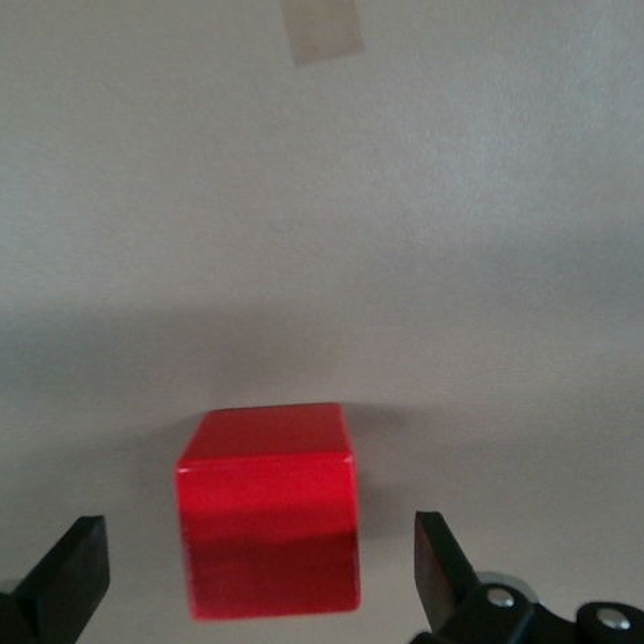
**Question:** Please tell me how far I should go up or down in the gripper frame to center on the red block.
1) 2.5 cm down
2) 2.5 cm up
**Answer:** 2) 2.5 cm up

